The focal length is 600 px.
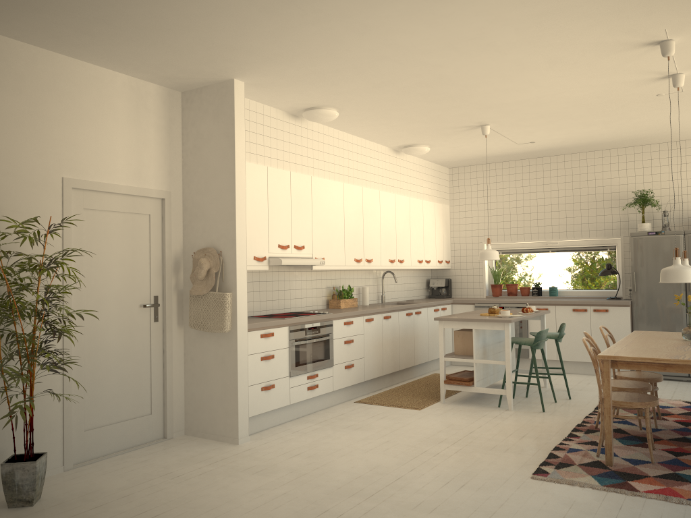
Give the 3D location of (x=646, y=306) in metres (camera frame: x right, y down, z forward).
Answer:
(3.58, 0.62, 7.13)

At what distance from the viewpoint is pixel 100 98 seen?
4.45 meters

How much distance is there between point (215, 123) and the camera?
4.88m

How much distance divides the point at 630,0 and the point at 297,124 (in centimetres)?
325

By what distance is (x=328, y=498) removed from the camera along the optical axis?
11.6ft

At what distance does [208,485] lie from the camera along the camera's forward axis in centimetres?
378

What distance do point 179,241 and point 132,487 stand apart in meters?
2.02

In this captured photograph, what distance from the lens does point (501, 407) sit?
19.0ft

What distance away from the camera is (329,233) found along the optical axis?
6330 millimetres

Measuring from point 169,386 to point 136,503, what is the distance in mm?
1450

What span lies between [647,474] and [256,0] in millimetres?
3773

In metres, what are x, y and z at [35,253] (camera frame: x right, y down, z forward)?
(-2.07, 0.00, 3.99)

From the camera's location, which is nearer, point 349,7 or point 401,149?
point 349,7

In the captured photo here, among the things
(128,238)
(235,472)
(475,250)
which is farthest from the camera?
(475,250)

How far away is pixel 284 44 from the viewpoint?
4094mm

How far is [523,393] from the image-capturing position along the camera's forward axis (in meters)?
6.44

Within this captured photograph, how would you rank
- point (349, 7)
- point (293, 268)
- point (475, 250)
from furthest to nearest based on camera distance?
point (475, 250) → point (293, 268) → point (349, 7)

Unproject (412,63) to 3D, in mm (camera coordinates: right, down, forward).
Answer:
(506, -1439, 4511)

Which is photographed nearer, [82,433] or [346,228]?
[82,433]

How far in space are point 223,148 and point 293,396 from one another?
2257mm

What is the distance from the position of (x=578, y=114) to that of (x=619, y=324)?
8.92ft

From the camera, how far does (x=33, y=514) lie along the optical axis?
11.0 ft

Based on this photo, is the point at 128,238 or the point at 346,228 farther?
the point at 346,228
